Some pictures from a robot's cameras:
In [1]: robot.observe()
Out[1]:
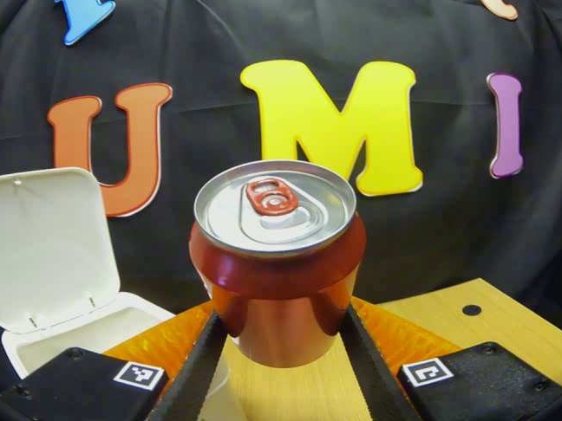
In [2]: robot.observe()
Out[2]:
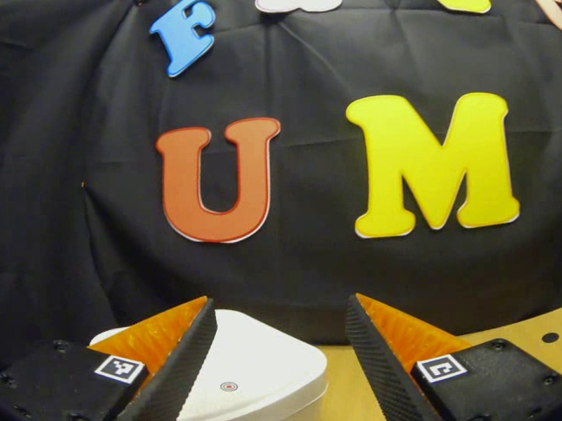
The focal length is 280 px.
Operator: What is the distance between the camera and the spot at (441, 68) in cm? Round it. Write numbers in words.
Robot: Forty-three centimetres.
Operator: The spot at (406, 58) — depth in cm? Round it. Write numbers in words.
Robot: Forty-six centimetres.
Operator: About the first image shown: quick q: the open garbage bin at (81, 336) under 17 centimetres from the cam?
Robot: No.
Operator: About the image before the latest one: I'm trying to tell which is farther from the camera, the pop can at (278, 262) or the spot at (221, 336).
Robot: The spot at (221, 336).
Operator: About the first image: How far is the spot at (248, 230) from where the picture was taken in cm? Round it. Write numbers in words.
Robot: Eight centimetres.
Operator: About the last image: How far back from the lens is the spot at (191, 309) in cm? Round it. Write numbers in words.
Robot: Thirteen centimetres.
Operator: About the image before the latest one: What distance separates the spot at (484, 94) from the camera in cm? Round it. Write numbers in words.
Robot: Forty-six centimetres.
